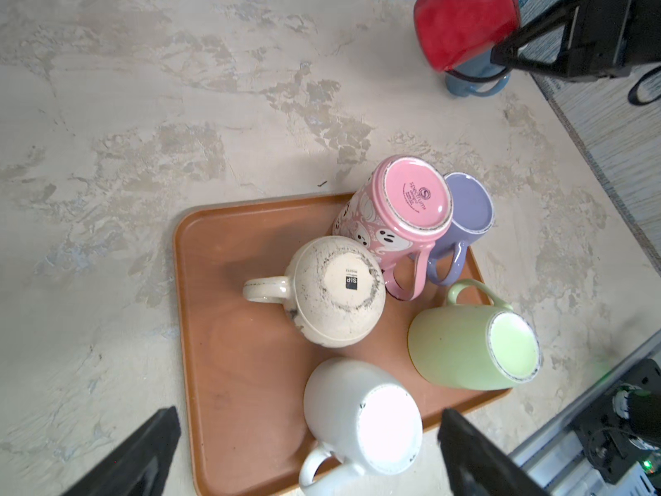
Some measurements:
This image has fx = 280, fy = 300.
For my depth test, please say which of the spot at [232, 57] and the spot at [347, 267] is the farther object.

The spot at [232, 57].

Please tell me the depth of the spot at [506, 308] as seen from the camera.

0.283 meters.

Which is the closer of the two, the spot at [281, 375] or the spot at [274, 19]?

The spot at [281, 375].

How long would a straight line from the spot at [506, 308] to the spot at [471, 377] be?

0.071 meters.

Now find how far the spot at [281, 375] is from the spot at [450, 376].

0.173 meters.

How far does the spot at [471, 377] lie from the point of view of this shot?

0.277 meters.

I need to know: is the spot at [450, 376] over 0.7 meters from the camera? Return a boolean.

False

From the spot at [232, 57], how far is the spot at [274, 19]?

0.114 meters.

